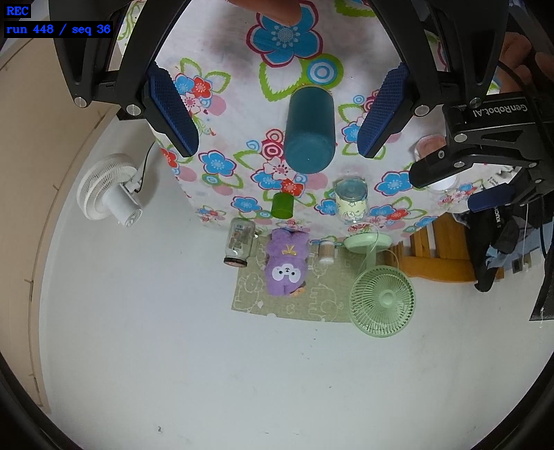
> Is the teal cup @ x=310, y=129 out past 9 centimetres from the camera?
Yes
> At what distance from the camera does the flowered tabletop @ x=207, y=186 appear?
50.9 centimetres
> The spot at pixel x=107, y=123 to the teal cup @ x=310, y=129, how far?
144.2 centimetres
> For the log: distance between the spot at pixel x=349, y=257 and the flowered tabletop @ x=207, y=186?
58.1 centimetres
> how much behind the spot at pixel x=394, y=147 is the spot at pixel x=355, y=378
26.9 centimetres
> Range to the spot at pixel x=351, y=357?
62.2 centimetres
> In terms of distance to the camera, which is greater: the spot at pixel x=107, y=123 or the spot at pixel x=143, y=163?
The spot at pixel x=107, y=123
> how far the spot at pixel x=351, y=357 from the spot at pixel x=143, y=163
108.7 centimetres
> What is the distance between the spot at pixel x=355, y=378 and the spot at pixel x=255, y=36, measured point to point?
96.7 centimetres
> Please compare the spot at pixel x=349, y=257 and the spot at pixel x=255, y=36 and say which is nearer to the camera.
The spot at pixel x=255, y=36
